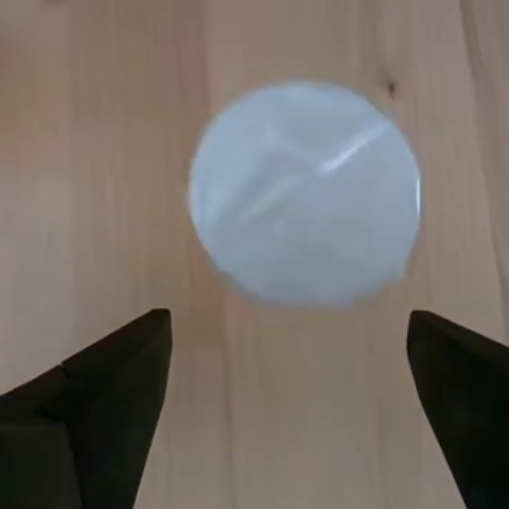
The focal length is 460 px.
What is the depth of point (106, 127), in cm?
15.4
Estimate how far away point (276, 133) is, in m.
0.084
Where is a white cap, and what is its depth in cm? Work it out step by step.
Location: (306, 184)
Opposite edges: (303, 82), (303, 304)
Apparent size = 304 - 82 = 222 px
Real size ≈ 4.1 cm
Distance = focal length · real size / apparent size = 460 · 4.1 / 222 = 8.5 cm
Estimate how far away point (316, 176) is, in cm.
8.4
